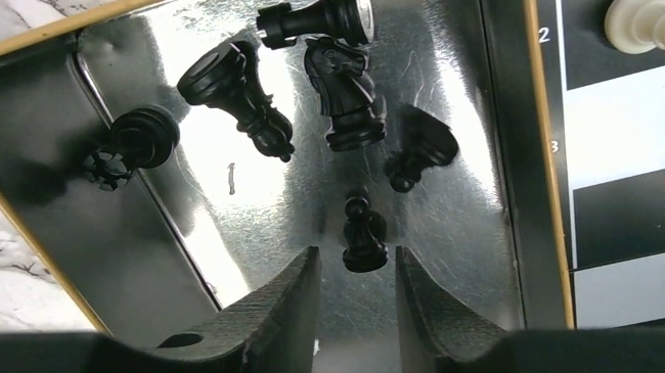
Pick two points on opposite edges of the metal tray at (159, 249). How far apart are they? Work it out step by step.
True size ≈ 11.5 cm
Edge pixels: (57, 275), (545, 112)
Size in the image = sqrt((545 - 57)^2 + (275 - 112)^2) = 515 px
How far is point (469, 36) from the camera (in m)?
0.123
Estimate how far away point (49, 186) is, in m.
0.106
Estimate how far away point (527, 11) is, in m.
0.076
